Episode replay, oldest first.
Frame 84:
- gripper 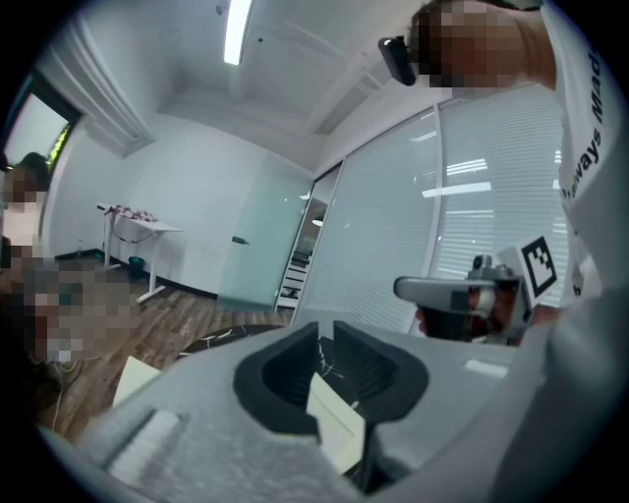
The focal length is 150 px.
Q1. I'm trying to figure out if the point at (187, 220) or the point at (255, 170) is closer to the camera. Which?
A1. point at (187, 220)

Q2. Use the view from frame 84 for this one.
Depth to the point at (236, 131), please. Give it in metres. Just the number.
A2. 1.68

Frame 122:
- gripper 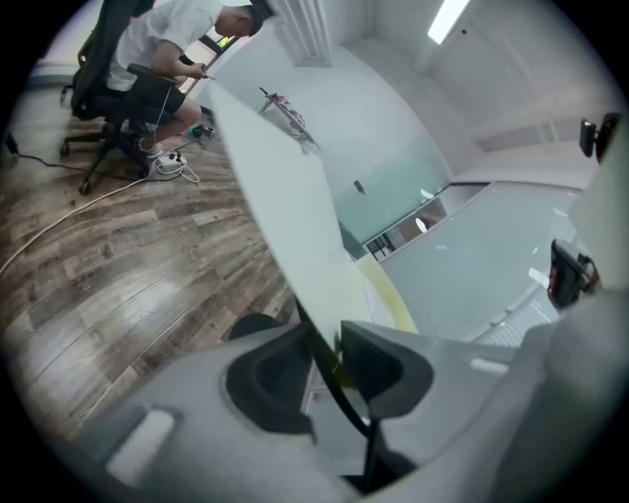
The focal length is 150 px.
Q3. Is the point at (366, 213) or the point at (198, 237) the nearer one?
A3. point at (198, 237)

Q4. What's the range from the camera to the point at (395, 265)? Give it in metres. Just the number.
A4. 1.22

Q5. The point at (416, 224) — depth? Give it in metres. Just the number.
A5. 2.10

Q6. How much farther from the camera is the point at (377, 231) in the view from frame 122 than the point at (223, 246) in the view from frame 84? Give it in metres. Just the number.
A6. 0.32

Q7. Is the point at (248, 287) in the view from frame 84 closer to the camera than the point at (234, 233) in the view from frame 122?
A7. No

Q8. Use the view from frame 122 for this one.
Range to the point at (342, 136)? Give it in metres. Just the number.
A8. 1.78

